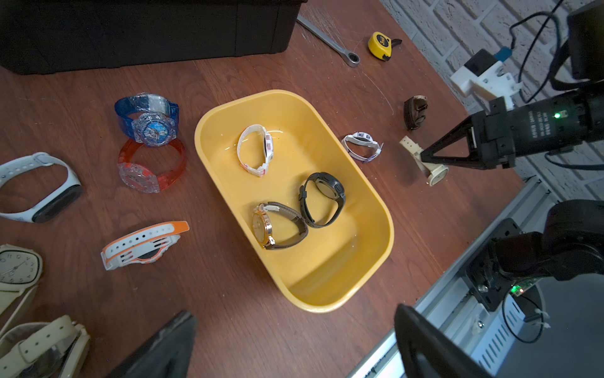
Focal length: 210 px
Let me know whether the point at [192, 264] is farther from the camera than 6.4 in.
yep
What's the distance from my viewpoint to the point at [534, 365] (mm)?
approx. 321 mm
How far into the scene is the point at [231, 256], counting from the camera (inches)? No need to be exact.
approx. 10 in
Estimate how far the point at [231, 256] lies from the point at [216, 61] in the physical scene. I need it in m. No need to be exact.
approx. 0.30 m
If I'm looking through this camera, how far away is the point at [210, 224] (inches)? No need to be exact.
approx. 10 in
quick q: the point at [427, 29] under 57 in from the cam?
yep
